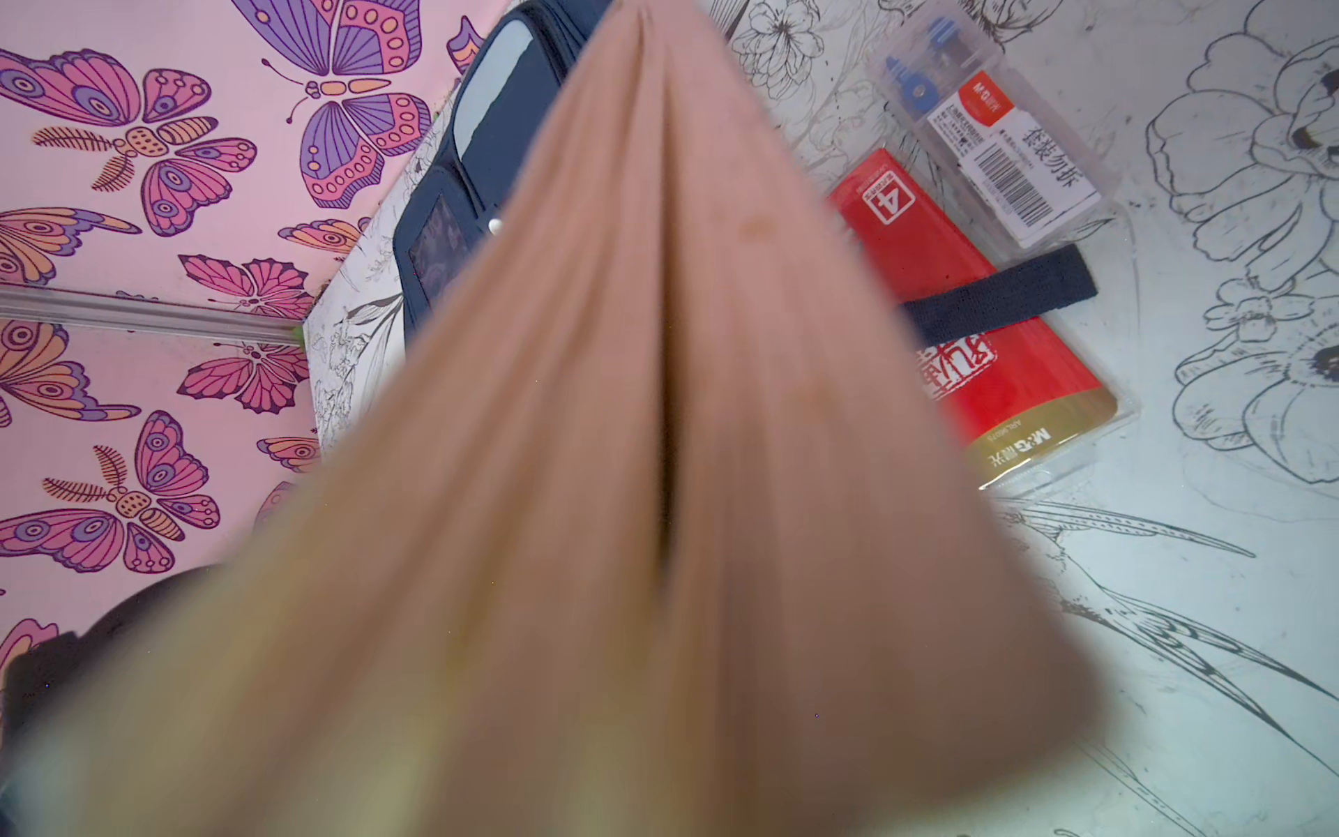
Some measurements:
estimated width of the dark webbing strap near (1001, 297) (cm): 2.4
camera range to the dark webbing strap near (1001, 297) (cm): 22.0
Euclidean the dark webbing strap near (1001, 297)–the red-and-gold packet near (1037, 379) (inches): 1.5
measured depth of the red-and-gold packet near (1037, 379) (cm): 21.2
